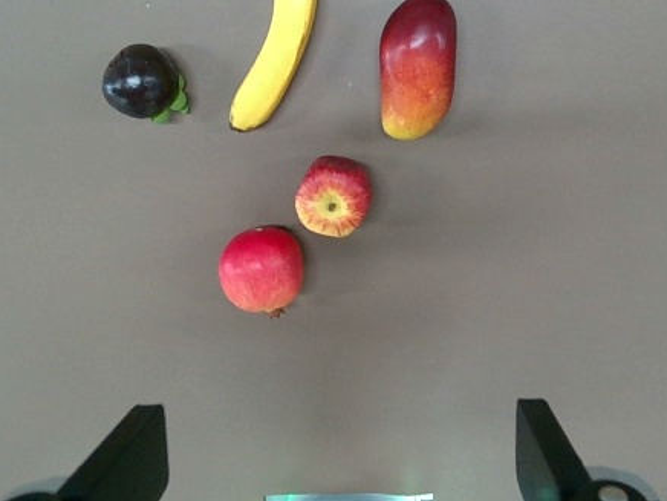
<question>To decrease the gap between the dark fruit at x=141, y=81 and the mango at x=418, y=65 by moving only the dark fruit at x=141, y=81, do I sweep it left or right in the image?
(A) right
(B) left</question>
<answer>A</answer>
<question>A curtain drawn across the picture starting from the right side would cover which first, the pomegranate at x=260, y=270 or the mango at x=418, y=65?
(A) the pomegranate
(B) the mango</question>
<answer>B</answer>
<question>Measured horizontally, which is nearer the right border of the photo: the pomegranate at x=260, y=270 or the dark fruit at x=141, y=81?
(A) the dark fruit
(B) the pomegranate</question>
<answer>B</answer>
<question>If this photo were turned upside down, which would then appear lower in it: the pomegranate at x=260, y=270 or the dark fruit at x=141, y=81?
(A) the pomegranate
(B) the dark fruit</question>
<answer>B</answer>
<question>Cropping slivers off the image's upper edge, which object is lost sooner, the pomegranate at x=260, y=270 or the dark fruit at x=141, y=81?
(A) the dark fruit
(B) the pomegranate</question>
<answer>A</answer>
